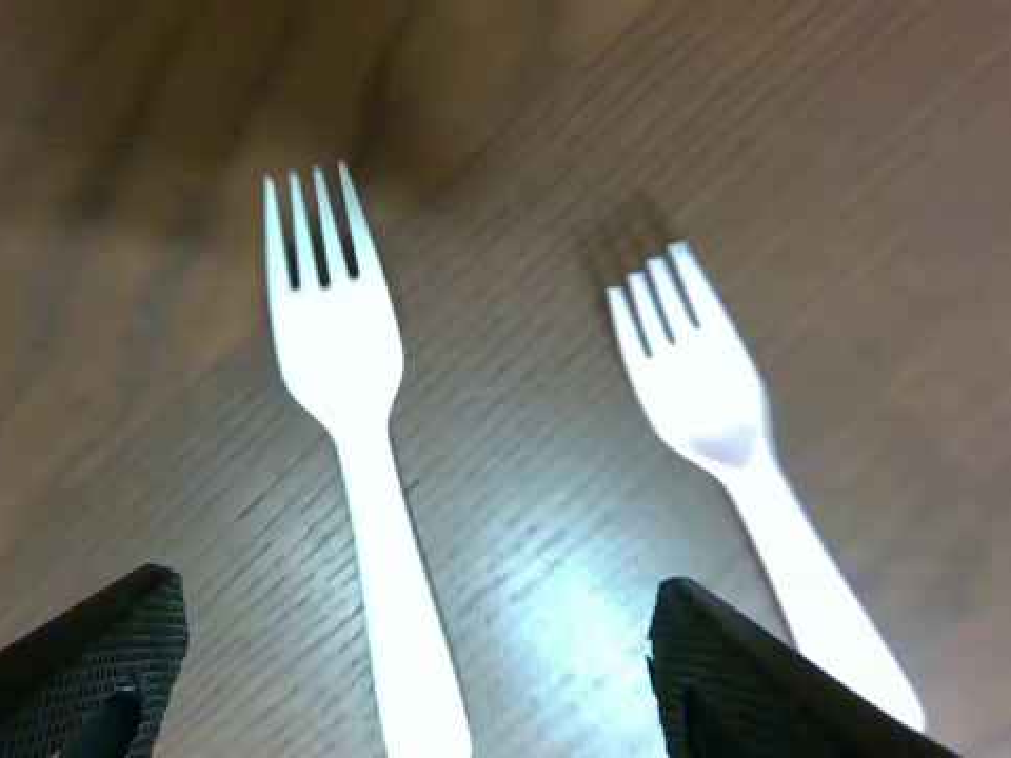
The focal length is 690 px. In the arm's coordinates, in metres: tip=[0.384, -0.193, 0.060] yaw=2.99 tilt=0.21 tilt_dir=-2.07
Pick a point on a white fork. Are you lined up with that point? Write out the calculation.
White fork: pixel (683, 354)
Where the gripper would land: (393, 460)
Gap right in the picture: about 0.065 m
Gap up in the picture: about 0.026 m
Picture right, in the arm's axes = (cos(yaw), sin(yaw)) = (cos(2.99), sin(2.99)) = (-0.989, 0.151)
Picture up, in the arm's axes = (-sin(yaw), cos(yaw)) = (-0.151, -0.989)
Move = gap right * picture right + gap up * picture up = 0.065 * (-0.989, 0.151) + 0.026 * (-0.151, -0.989) = (-0.068, -0.016) m
Goal = tip + move = (0.384, -0.193) + (-0.068, -0.016) = (0.316, -0.209) m
Length of the move = sqrt((-0.068)^2 + (-0.016)^2) = 0.070 m
Lined up (within 0.02 m)? 0.070 >= 0.02, so no
